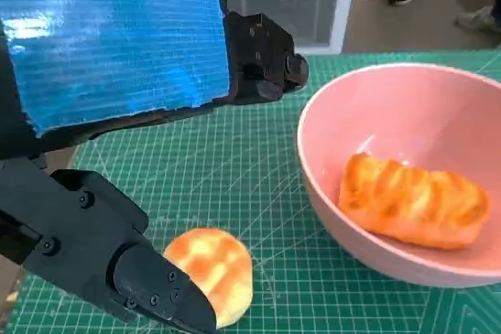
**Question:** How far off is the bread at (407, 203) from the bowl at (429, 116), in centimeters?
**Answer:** approx. 10.0 centimeters

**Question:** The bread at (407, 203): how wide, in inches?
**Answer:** approx. 2.3 inches

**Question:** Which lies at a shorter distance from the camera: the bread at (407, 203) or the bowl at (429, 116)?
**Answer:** the bread

